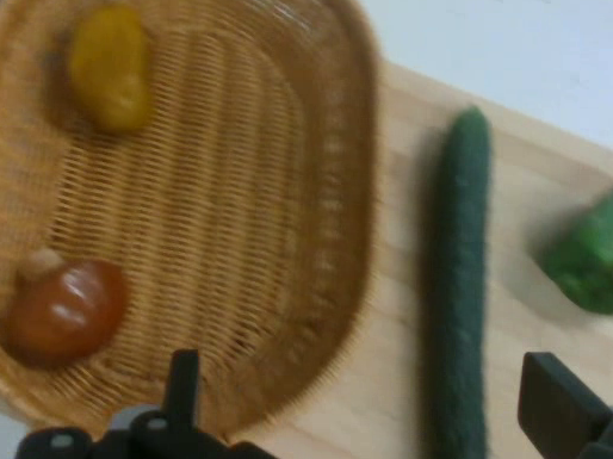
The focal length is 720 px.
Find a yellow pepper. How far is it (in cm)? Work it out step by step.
Location: (107, 62)
Opposite edges: (107, 7), (110, 131)
Span in the image = sqrt((110 - 107)^2 + (131 - 7)^2) = 124 px
Physical span ≈ 8.7 cm
Depth = focal length * physical span / span in the image = 720 * 8.7 / 124 = 50.5 cm
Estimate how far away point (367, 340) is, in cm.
49.4
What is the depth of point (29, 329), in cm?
43.1
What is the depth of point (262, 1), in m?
0.537
